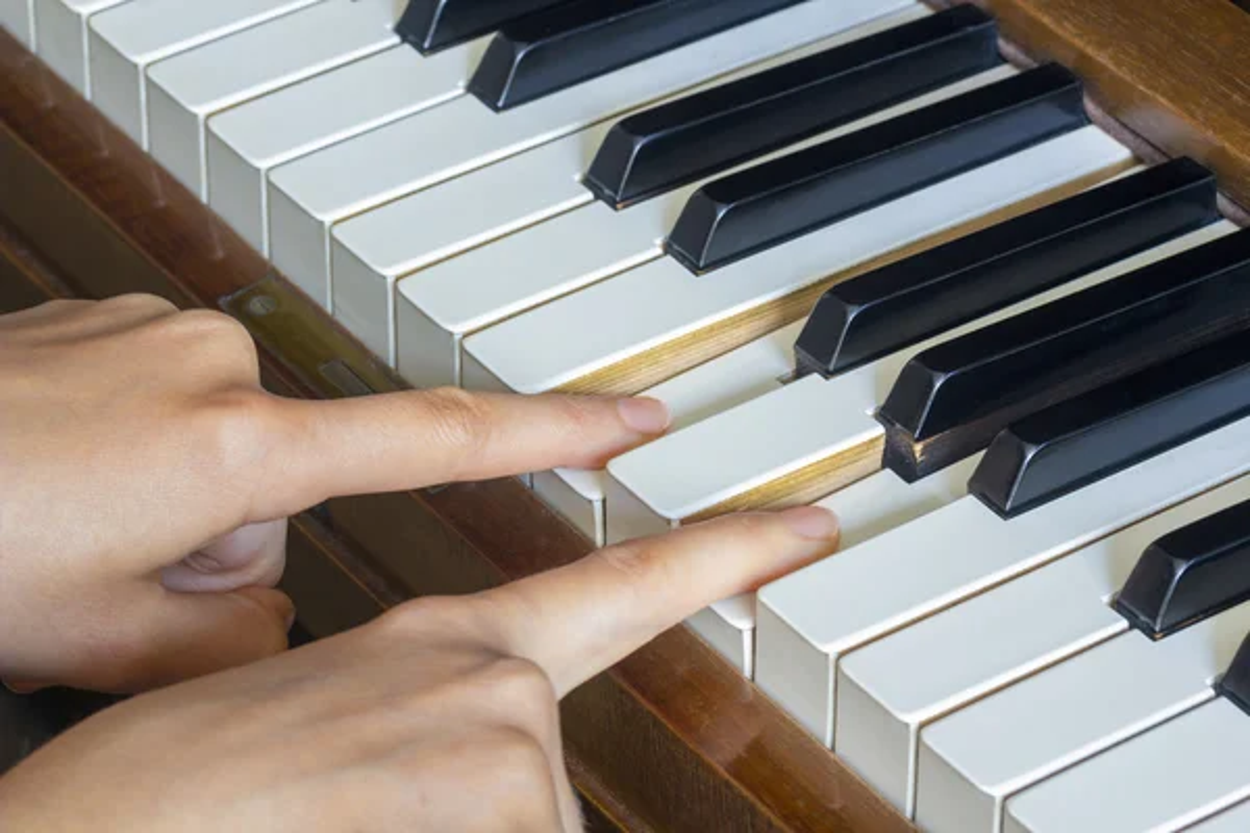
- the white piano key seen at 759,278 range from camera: 27.1 inches
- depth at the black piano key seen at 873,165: 27.8 inches
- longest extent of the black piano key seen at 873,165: 3.7 inches
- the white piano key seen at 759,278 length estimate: 5.5 inches
